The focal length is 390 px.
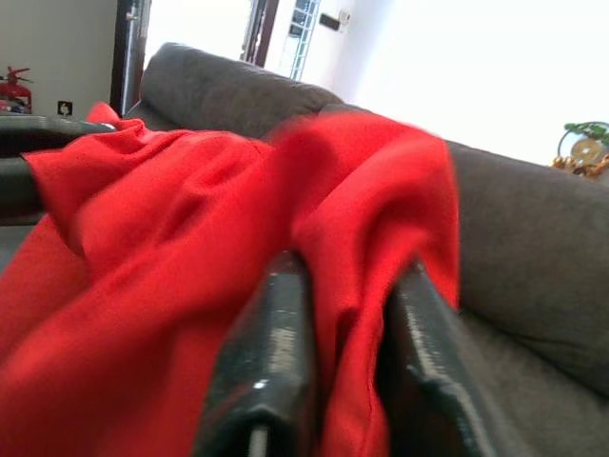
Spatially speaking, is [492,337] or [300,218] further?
[492,337]

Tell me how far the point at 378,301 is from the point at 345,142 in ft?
0.125

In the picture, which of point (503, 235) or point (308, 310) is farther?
point (503, 235)

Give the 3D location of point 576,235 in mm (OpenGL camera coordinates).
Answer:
(304, -12, -421)

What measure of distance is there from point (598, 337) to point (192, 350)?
1.543 ft

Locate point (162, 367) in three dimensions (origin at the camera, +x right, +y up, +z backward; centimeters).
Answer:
(-3.3, -3.4, -9.0)

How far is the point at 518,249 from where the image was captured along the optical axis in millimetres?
450

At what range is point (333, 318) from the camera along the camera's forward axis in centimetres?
6.2

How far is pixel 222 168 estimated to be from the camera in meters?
0.130

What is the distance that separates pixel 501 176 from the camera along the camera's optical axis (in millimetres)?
491

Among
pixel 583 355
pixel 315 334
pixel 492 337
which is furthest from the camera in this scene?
pixel 492 337

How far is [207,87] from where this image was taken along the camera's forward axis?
0.883 meters

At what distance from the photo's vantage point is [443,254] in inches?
3.30

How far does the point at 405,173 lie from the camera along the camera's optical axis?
0.077 m

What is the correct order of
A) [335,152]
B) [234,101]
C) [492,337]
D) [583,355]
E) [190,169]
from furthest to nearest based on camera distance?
[234,101], [492,337], [583,355], [190,169], [335,152]

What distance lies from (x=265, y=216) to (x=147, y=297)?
0.111 ft

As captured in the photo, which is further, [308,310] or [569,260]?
[569,260]

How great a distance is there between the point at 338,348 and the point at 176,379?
0.047 m

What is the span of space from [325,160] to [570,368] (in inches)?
19.04

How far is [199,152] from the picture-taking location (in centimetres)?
14.0

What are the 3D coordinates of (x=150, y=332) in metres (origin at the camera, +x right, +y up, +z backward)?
(-0.035, -0.025, -0.088)

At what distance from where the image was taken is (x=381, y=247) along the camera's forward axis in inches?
2.81

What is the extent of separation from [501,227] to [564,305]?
0.108 metres
